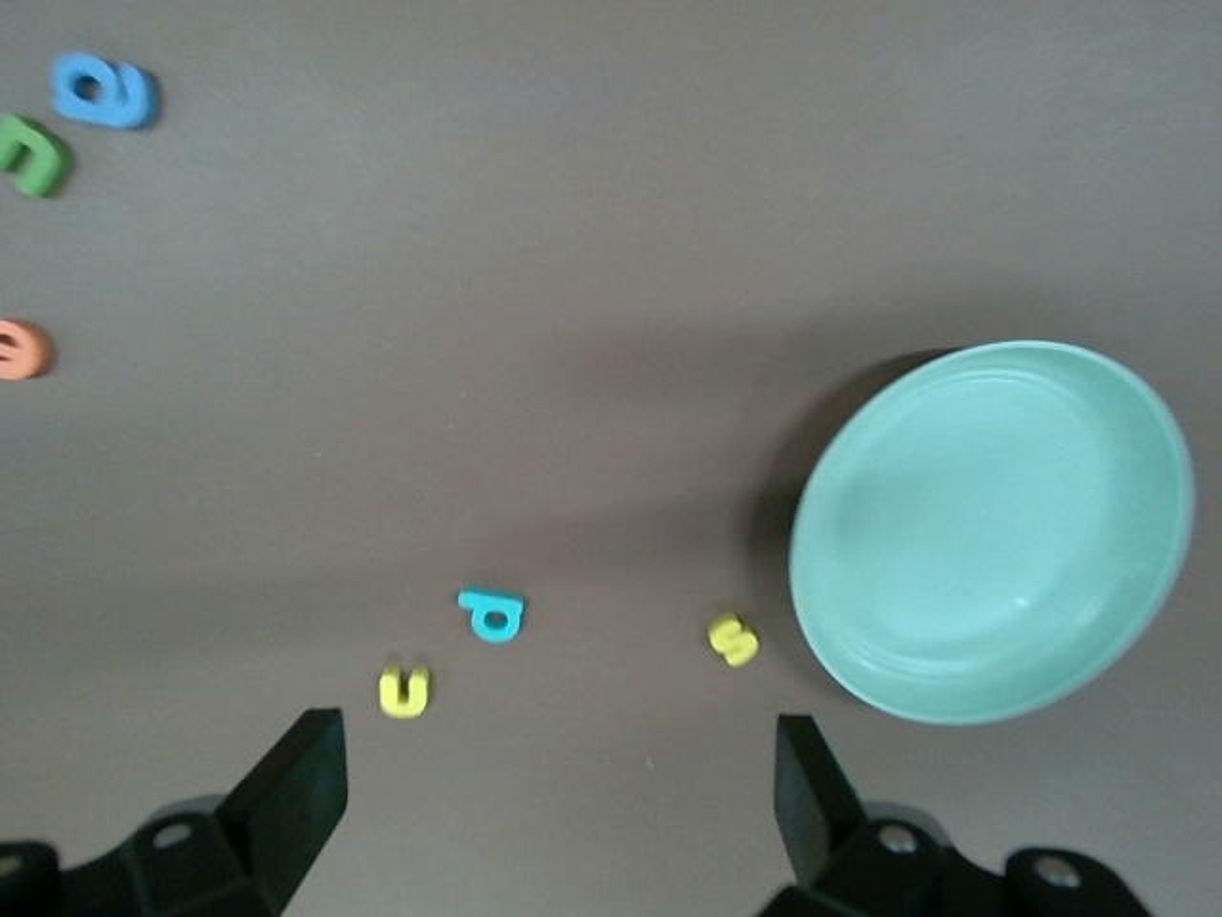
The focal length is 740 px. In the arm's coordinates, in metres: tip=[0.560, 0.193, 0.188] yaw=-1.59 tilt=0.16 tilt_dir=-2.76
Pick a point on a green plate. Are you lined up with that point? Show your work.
Green plate: at (984, 528)
Spot straight below the gripper: (562, 481)
Error right in the image: about 0.208 m
Error up in the image: about -0.028 m
Image right, in the arm's axes = (cos(yaw), sin(yaw)) = (cos(-1.59), sin(-1.59)) = (-0.019, -1.000)
Image up, in the arm's axes = (-sin(yaw), cos(yaw)) = (1.000, -0.019)
Move = error right * image right + error up * image up = 0.208 * (-0.019, -1.000) + (-0.028) * (1.000, -0.019) = (-0.032, -0.207) m
Target = tip + move = (0.560, 0.193) + (-0.032, -0.207) = (0.528, -0.014) m
Distance to move = sqrt((-0.032)^2 + (-0.207)^2) = 0.209 m
Lined up (within 0.02 m)? 0.209 >= 0.02, so no
